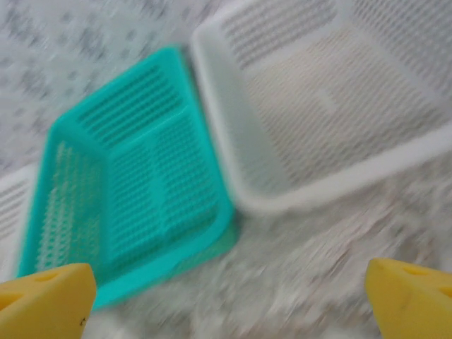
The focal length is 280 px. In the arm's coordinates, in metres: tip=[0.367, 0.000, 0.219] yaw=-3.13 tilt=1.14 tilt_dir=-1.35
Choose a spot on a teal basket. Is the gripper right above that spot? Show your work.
Teal basket: pixel (71, 212)
Spot straight below the gripper: (329, 336)
Error right in the picture ≈ -0.308 m
Error up in the picture ≈ 0.165 m
Picture right, in the arm's axes = (cos(yaw), sin(yaw)) = (cos(-3.13), sin(-3.13)) = (-1.000, -0.012)
Picture up, in the arm's axes = (-sin(yaw), cos(yaw)) = (0.012, -1.000)
Move = error right * picture right + error up * picture up = -0.308 * (-1.000, -0.012) + 0.165 * (0.012, -1.000) = (0.310, -0.161) m
New position = tip + move = (0.367, 0.000) + (0.310, -0.161) = (0.677, -0.161) m
Length of the move = sqrt(0.310^2 + (-0.161)^2) = 0.349 m
Lined up (within 0.02 m)? 0.349 >= 0.02, so no
